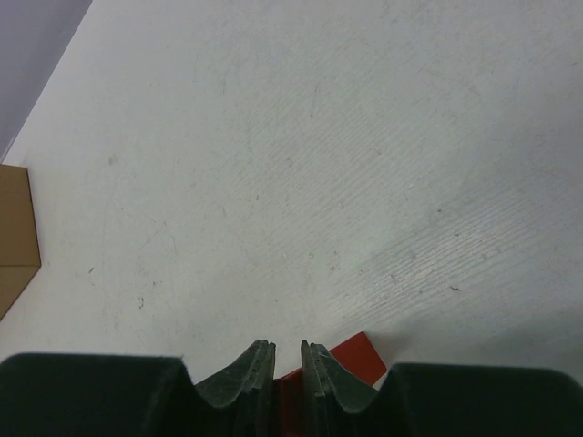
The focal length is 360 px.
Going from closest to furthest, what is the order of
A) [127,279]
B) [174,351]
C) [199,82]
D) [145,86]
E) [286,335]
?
1. [286,335]
2. [174,351]
3. [199,82]
4. [127,279]
5. [145,86]

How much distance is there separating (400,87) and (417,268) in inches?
4.03

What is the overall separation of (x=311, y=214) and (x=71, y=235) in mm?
358

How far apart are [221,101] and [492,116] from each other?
20.6 centimetres

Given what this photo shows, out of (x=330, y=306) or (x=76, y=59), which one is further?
(x=76, y=59)

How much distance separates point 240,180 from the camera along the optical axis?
0.274 meters

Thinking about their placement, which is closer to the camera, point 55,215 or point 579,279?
point 579,279

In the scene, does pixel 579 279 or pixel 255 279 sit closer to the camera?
pixel 579 279

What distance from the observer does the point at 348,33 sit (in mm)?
230

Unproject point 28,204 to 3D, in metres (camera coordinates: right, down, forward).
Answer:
(-0.393, -0.019, 0.534)

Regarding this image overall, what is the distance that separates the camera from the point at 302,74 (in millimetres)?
250

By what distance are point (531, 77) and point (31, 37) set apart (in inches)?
25.91

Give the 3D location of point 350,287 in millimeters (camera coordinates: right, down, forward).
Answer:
(35, 41, 209)

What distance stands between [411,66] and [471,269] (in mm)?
117

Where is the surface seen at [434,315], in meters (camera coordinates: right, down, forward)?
(0.073, 0.049, 0.179)

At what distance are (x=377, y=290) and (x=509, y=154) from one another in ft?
0.311

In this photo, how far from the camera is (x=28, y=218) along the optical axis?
20.54 inches

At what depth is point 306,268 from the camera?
229 millimetres

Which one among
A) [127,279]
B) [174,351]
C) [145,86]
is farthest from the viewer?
[145,86]

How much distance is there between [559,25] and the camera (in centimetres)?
16.2

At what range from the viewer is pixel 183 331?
11.57 inches

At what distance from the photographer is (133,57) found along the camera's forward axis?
401 mm

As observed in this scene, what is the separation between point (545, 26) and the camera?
0.165 meters
